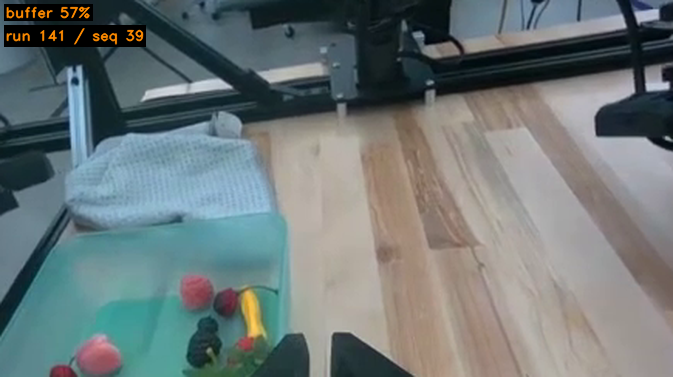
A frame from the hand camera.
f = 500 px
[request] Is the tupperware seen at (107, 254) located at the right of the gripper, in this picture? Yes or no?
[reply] No
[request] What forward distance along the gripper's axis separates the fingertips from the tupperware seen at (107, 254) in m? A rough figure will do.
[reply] 0.29
